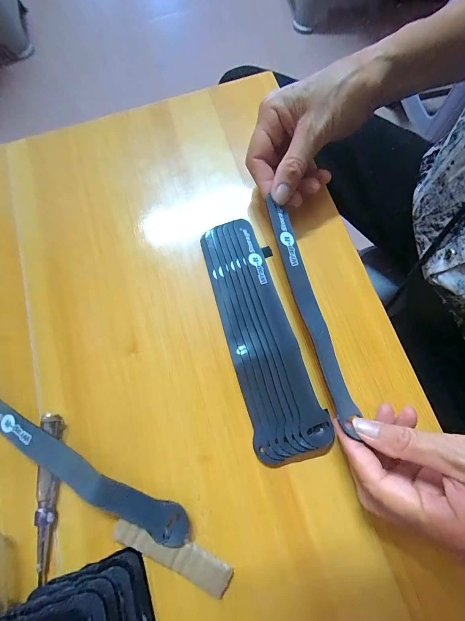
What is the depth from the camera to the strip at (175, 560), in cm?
21.0
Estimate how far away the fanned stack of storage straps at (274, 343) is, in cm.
25.2
